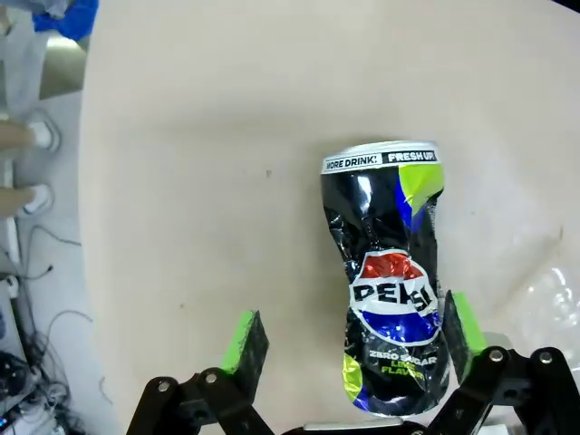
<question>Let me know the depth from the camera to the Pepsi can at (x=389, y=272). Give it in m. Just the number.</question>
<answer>0.133</answer>
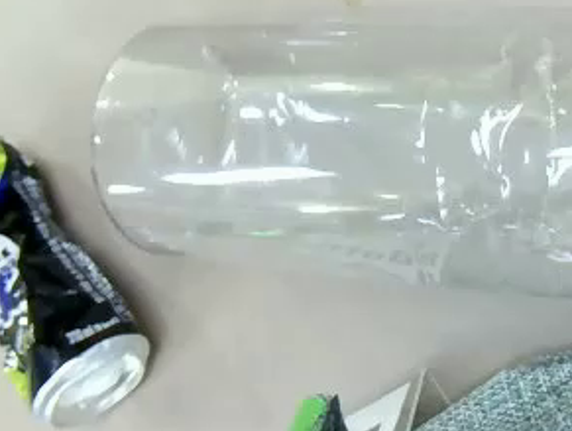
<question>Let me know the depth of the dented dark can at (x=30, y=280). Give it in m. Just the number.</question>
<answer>0.273</answer>
